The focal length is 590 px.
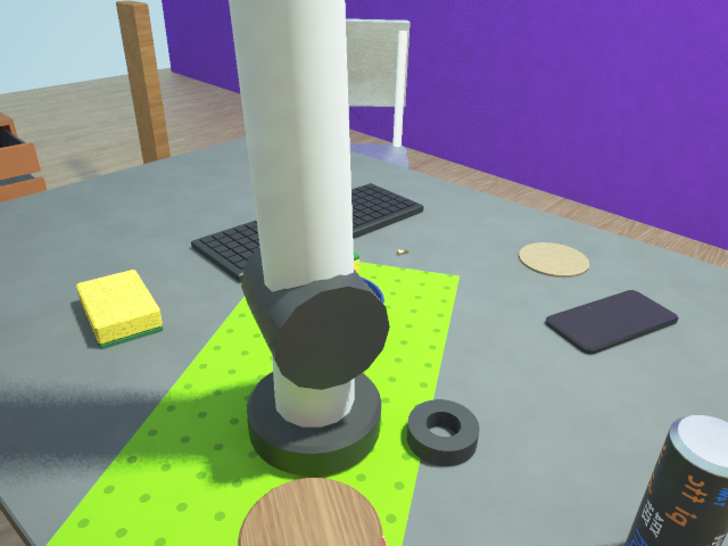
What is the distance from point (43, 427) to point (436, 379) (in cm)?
38.4

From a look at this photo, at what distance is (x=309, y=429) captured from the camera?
509 millimetres

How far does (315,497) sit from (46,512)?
0.882 ft

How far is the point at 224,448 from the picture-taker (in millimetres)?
534

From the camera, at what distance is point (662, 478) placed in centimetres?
39.0

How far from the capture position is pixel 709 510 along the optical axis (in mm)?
371

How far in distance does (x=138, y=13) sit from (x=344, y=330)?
175.2cm

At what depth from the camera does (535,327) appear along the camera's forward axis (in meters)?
0.712

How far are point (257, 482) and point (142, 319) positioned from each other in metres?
0.261

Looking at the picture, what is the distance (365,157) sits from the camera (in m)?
1.227

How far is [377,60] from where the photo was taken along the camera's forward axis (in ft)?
6.086

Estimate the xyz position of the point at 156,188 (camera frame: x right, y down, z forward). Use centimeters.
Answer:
(-37.3, -15.2, 105.9)

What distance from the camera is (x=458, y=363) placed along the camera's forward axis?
2.129ft

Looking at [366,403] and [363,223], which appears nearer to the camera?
[366,403]

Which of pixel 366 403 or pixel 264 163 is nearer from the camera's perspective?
pixel 264 163

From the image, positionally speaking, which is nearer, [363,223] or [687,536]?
[687,536]

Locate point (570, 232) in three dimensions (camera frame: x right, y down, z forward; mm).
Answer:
(329, -64, 940)
